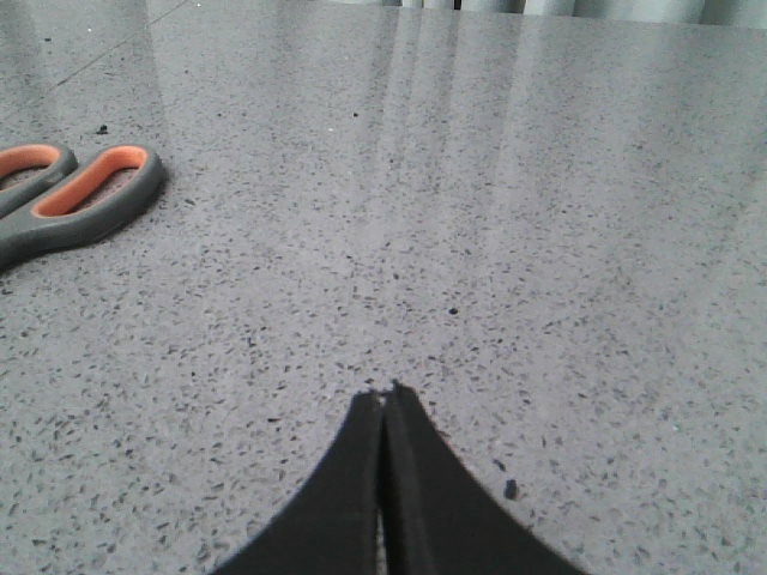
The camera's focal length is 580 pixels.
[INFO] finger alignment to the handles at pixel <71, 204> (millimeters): left by 130; up by 12
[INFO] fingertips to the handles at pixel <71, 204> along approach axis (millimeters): 144
